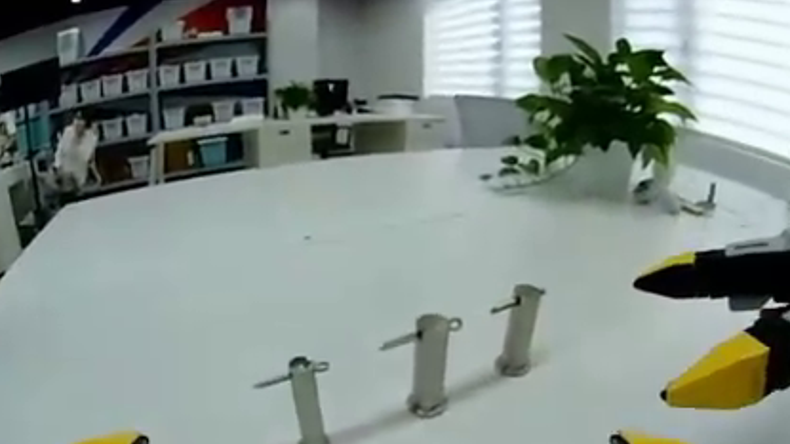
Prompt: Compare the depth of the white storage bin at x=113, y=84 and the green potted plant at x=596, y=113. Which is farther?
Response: The white storage bin sits farther back.

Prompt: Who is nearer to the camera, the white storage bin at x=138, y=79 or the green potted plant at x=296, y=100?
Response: The green potted plant sits closer.

